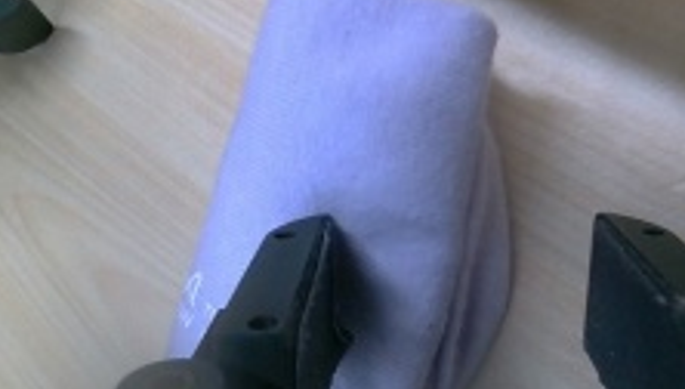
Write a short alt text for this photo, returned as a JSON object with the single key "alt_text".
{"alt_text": "Black gripper fingers over a soft folded fabric item on a pale wood-grain surface"}
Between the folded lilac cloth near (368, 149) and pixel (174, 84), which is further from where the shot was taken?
pixel (174, 84)
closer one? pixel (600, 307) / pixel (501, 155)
pixel (600, 307)
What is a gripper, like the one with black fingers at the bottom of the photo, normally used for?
It is used for grasping, holding and moving objects.
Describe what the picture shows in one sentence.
A folded light purple cloth item lies on a light wood-grain surface, with two dark gripper fingers reaching in from the bottom of the view.
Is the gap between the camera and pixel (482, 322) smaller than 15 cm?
yes
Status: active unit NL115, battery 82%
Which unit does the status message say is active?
Unit NL115
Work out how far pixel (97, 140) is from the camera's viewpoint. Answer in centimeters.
18 cm
